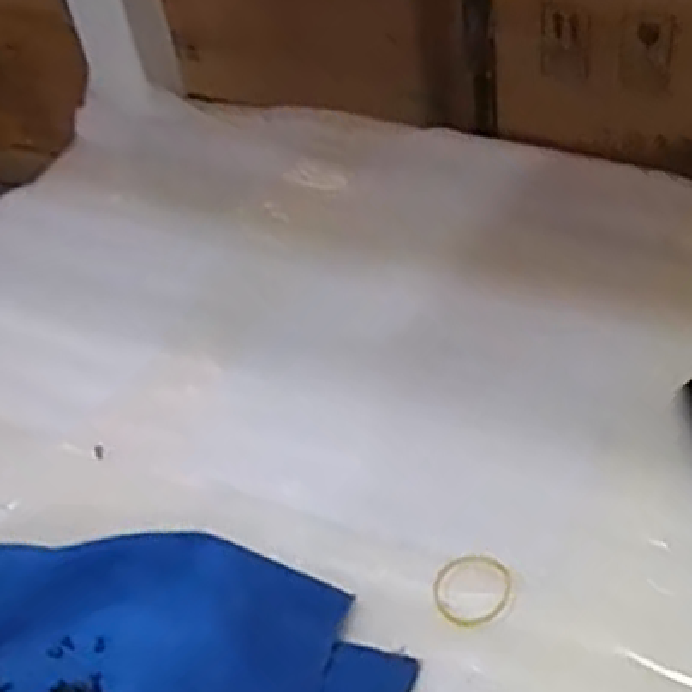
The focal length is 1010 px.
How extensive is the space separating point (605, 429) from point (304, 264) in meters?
0.186

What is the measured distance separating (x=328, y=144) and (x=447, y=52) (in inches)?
32.88

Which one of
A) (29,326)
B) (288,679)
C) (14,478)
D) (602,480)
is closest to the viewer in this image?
(288,679)

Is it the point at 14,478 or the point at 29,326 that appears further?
the point at 29,326

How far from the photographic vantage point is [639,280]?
19.09 inches

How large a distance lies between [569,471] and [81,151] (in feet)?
1.230

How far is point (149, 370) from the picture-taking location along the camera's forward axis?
51.1cm

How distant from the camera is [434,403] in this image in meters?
0.457

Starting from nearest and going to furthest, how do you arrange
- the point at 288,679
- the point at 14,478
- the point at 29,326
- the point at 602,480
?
1. the point at 288,679
2. the point at 602,480
3. the point at 14,478
4. the point at 29,326

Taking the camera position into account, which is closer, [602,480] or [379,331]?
[602,480]

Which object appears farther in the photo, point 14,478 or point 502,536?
point 14,478

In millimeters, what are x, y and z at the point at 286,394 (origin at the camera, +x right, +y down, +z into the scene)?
(-26, 22, 473)

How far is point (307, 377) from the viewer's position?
1.567 feet

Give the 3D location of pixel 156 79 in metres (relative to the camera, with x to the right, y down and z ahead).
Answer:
(-0.116, -0.166, 0.640)

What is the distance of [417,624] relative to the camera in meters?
0.391

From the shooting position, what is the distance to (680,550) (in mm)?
397

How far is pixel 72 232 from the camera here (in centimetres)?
56.8

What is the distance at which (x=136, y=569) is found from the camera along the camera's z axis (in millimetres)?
410

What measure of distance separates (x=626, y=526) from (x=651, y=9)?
0.726 meters

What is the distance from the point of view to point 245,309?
521 millimetres

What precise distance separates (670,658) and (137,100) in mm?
452

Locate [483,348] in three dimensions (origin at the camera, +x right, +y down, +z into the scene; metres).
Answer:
(0.065, 0.001, 0.469)

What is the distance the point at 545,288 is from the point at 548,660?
0.610 ft
